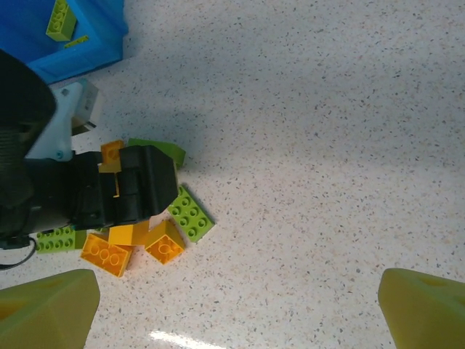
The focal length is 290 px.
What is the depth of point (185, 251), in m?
0.327
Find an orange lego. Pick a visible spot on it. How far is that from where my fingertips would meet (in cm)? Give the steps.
Where the fingertips would meet: at (237, 283), depth ≈ 9.3 cm
Orange lego: at (110, 257), depth ≈ 33.3 cm
Forward = object depth - fingertip depth = 33.3 - 9.3 = 24.0 cm
Right of the fingertips ≈ -14.6 cm
Down from the fingertips ≈ 6.0 cm
Total distance = √(forward² + right² + down²) = √(24.0² + (-14.6)² + 6.0²) = 28.7 cm
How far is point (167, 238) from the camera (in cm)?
32.1
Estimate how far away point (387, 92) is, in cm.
29.5
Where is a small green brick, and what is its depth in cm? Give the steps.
Pixel: (175, 150)
Edges: (138, 138), (183, 159)
Size in pixels = √((183 - 138)² + (159 - 138)²) = 50 px
Physical size ≈ 6.2 cm
Distance = focal length × physical size / size in pixels = 290 × 6.2 / 50 = 36.0 cm
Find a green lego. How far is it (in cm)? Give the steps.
Pixel: (186, 212)
Edges: (177, 222), (198, 206)
Size in pixels = √((198 - 177)² + (222 - 206)²) = 26 px
Physical size ≈ 2.9 cm
Distance = focal length × physical size / size in pixels = 290 × 2.9 / 26 = 32.3 cm
